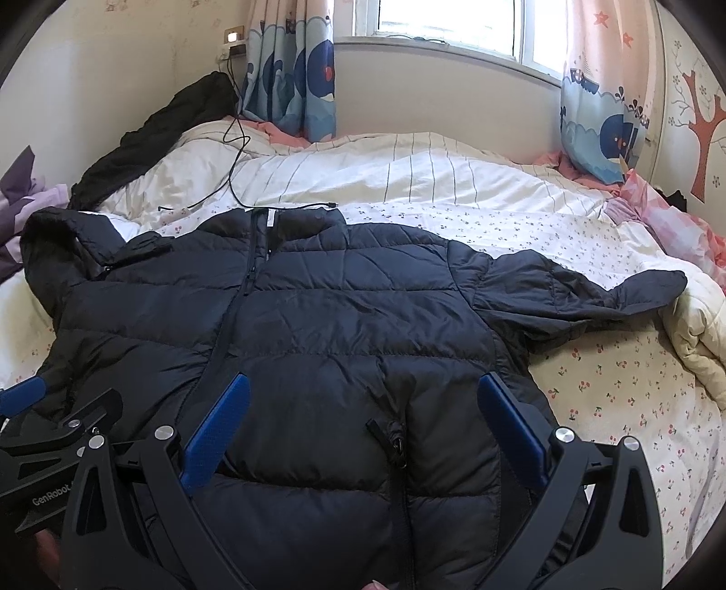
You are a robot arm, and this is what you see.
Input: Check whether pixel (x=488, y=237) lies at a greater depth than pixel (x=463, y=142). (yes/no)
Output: No.
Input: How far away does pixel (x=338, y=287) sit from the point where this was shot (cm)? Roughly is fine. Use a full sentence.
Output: The estimated depth of pixel (x=338, y=287) from the camera is 31 cm.
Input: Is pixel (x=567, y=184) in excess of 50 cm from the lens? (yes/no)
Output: Yes.
